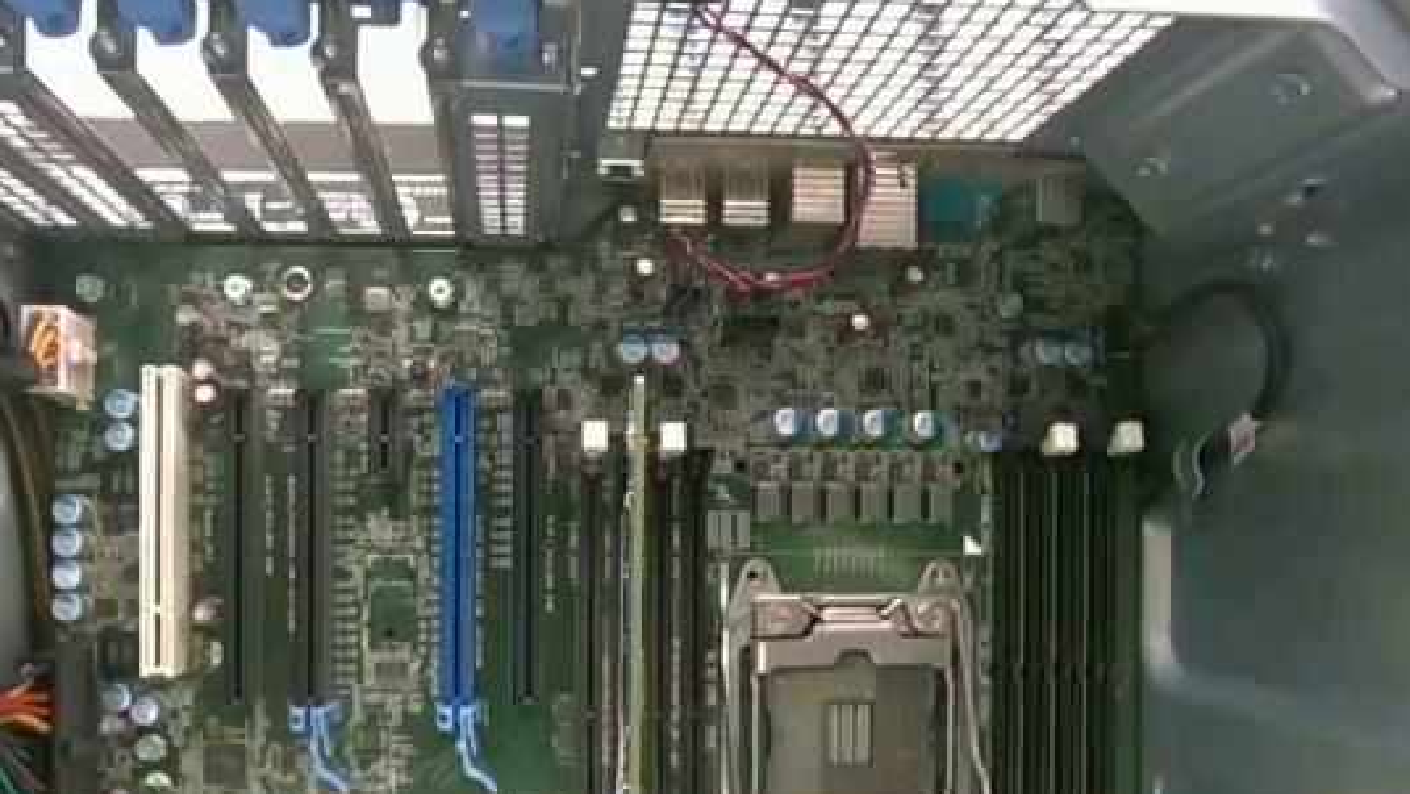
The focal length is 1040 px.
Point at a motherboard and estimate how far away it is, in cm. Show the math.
Pixel: (509, 587)
Edges: (101, 654), (1132, 654)
Size in pixels = 1132 − 101 = 1031 px
Real size ≈ 30.7 cm
Depth = focal length × real size / size in pixels = 1040 × 30.7 / 1031 = 31.0 cm
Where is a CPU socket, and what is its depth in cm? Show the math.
Pixel: (853, 761)
Edges: (722, 735), (977, 724)
Size in pixels = √((977 − 722)² + (735 − 724)²) = 255 px
Real size ≈ 7.8 cm
Depth = focal length × real size / size in pixels = 1040 × 7.8 / 255 = 31.8 cm
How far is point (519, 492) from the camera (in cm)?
30.3
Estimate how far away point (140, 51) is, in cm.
19.2
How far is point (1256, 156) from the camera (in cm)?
22.4
